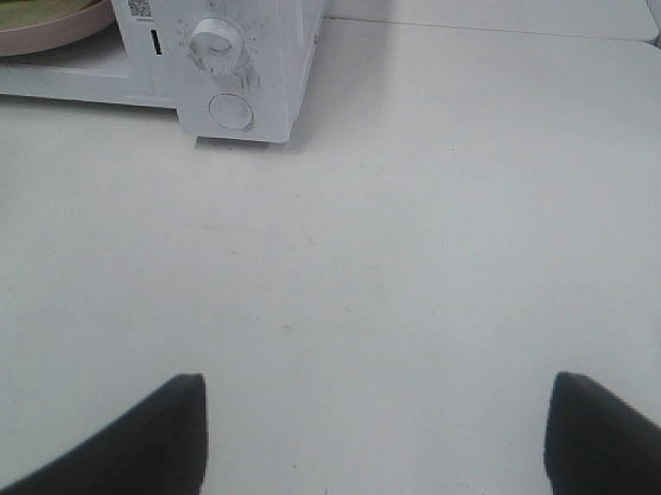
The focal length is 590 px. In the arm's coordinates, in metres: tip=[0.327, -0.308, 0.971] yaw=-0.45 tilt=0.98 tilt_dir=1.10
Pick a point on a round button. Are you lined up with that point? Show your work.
Round button: pixel (230, 112)
Where the gripper would land if lowered vertically: below the image
Gap right in the image ≈ -0.108 m
Gap up in the image ≈ 0.344 m
Image right, in the arm's axes = (cos(yaw), sin(yaw)) = (cos(-0.45), sin(-0.45)) = (0.900, -0.435)
Image up, in the arm's axes = (-sin(yaw), cos(yaw)) = (0.435, 0.900)
Move = gap right * image right + gap up * image up = -0.108 * (0.900, -0.435) + 0.344 * (0.435, 0.900) = (0.052, 0.357) m
Goal = tip + move = (0.327, -0.308) + (0.052, 0.357) = (0.379, 0.049) m
Length of the move = sqrt(0.052^2 + 0.357^2) = 0.361 m
Lined up (within 0.02 m)? 0.361 >= 0.02, so no
